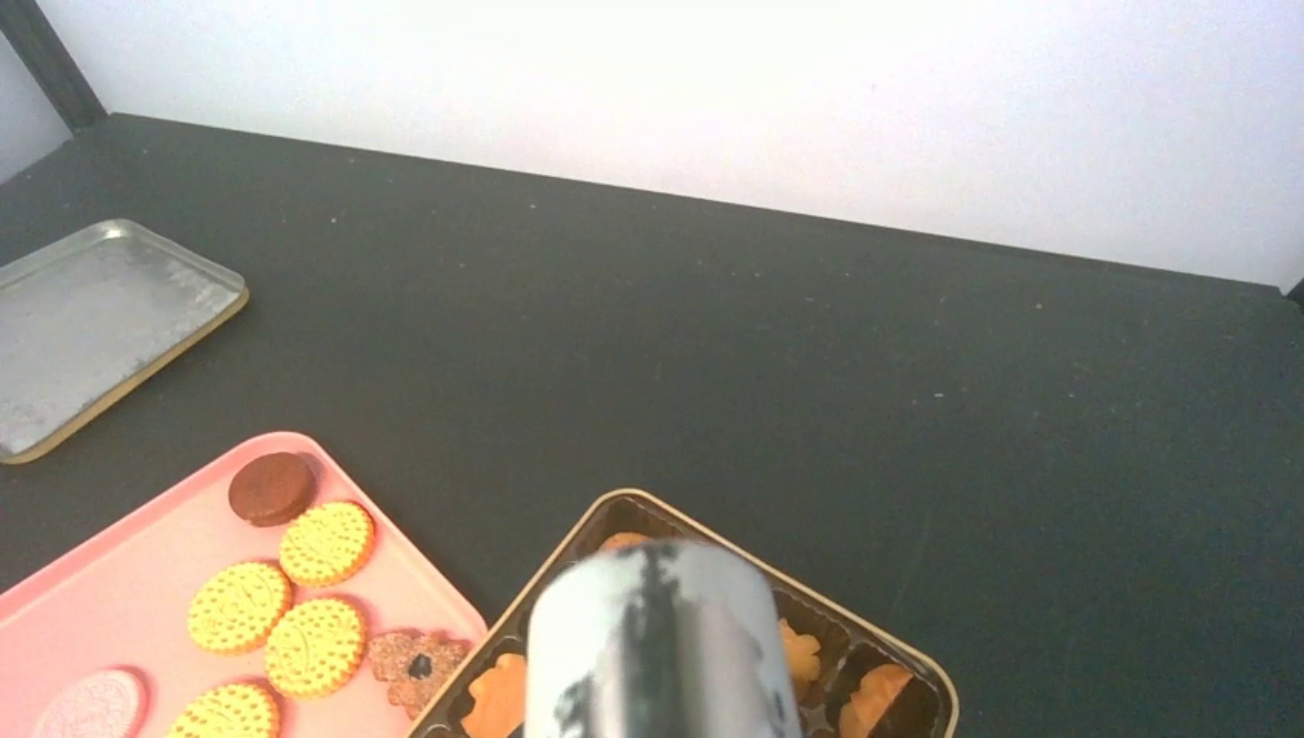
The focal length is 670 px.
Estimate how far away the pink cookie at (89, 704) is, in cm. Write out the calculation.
Real size ≈ 4.4 cm
Edges: (49, 704), (143, 704)
Size in pixels = 143 - 49 = 94 px
Distance = focal length × real size / size in pixels = 670 × 4.4 / 94 = 31.4 cm
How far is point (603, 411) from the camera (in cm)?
43.6
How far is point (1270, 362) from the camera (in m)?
0.472
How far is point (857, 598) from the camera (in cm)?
35.5
